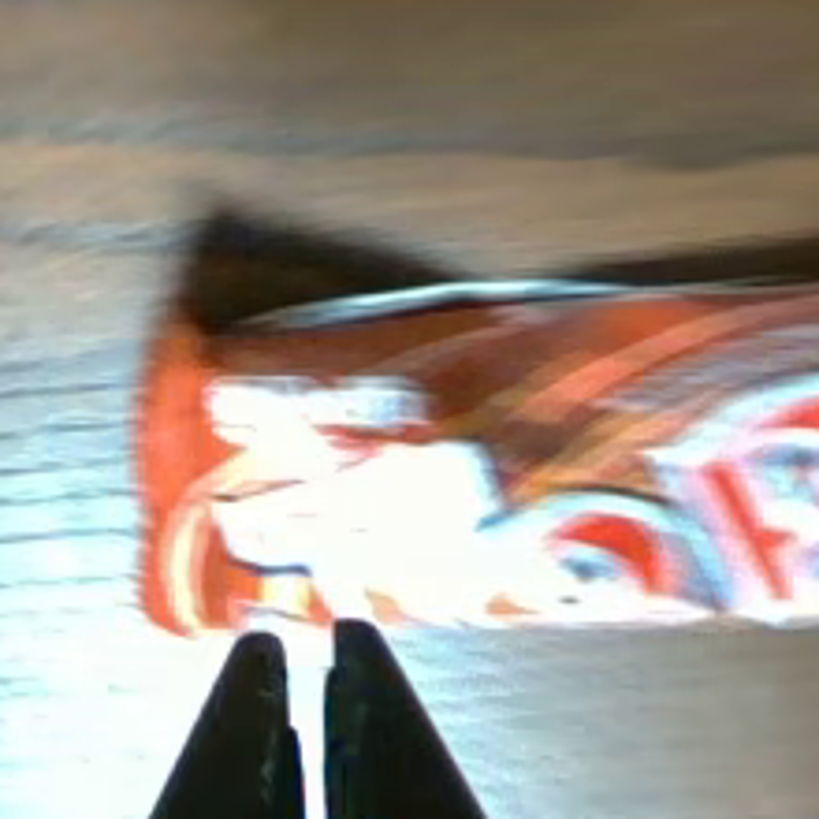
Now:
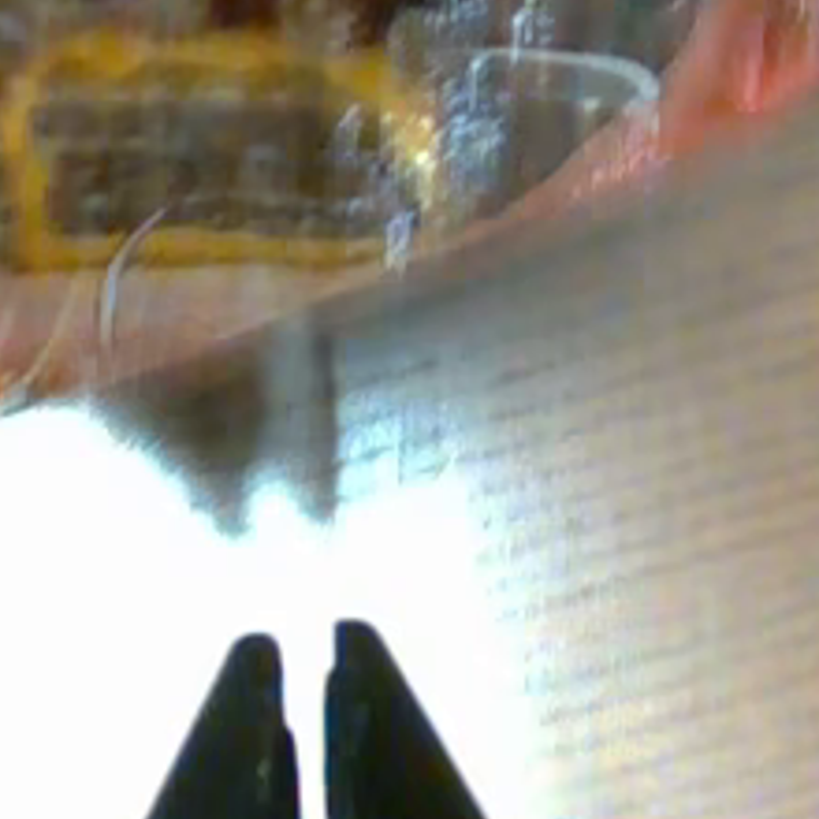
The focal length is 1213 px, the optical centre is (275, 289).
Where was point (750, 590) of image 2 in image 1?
out of view
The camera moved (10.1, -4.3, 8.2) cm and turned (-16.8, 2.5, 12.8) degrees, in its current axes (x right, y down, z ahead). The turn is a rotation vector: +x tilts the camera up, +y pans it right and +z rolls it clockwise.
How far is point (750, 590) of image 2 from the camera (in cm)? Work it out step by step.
Same point in image 1: out of view, so can't triangulate
Depth ~ 11.4 cm
